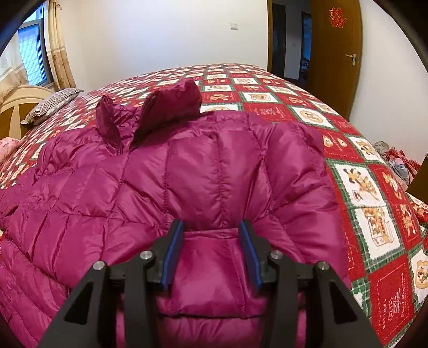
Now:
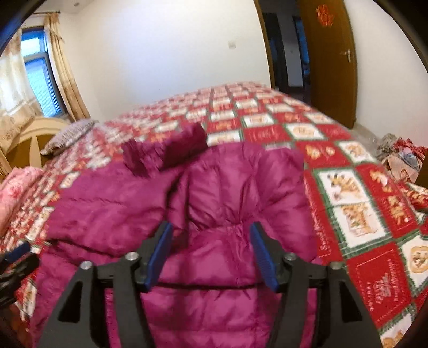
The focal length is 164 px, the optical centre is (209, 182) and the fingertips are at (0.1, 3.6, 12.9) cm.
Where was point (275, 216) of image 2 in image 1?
[295, 220]
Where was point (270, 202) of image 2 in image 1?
[287, 199]
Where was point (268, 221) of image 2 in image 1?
[284, 226]
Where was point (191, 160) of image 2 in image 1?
[178, 126]
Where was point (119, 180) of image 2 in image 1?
[87, 148]
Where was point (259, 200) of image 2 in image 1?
[270, 193]
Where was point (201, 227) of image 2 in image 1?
[185, 226]
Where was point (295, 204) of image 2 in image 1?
[324, 203]
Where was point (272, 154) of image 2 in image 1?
[286, 130]
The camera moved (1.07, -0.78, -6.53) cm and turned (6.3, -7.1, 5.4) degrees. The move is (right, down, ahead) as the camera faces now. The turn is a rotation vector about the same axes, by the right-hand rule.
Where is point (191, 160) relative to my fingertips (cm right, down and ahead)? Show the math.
In image 1: (178, 126)
Lens distortion: too large to triangulate
Depth by eye ≈ 25.4 cm
Right of the camera = (x − centre x) × depth ÷ focal length = (191 − 209) × 25.4 ÷ 164 = -2.8 cm
Down from the camera = (y − centre y) × depth ÷ focal length = (160 − 182) × 25.4 ÷ 164 = -3.4 cm
From the fingertips = (right, down, depth) − fingertips = (-2.8, -3.4, 25.4) − (0.1, 3.6, 12.9) = (-2.9, -7.0, 12.5) cm
Between the fingers? no
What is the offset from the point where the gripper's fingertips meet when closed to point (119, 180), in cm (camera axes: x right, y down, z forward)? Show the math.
In image 1: (87, 148)
Lens distortion: too large to triangulate
Depth by eye ≈ 28.1 cm
Right of the camera ≈ -17.3 cm
Down from the camera ≈ -0.4 cm
From the fingertips = (right, down, depth) − fingertips = (-17.3, -0.4, 28.1) − (0.1, 3.6, 12.9) = (-17.4, -4.0, 15.2) cm
Between the fingers? no
